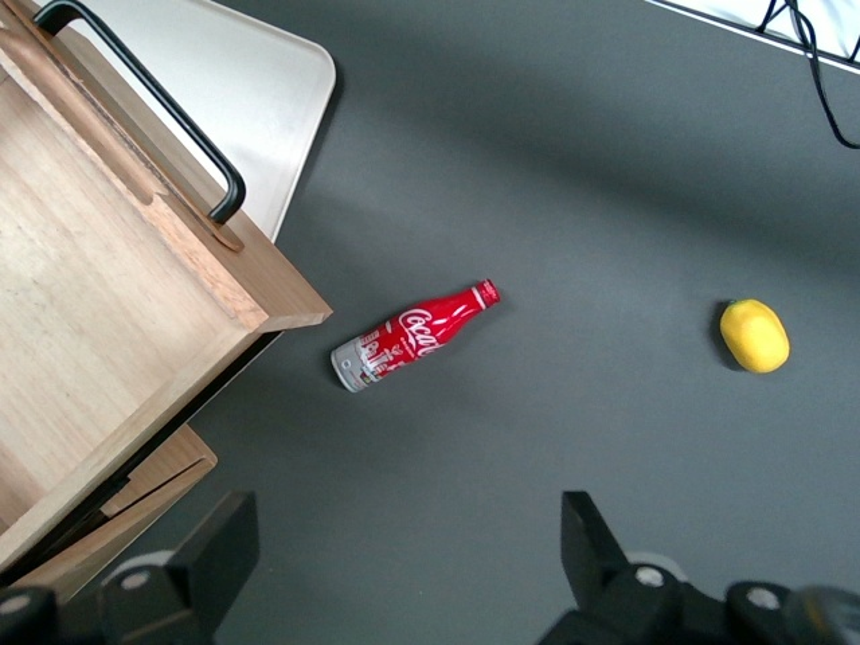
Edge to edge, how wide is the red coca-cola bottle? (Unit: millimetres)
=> 48 mm
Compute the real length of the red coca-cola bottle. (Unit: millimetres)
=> 190 mm
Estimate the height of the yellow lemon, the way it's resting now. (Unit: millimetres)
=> 38 mm
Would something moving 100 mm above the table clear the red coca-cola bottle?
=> Yep
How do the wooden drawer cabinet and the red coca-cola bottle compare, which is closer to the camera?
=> The wooden drawer cabinet
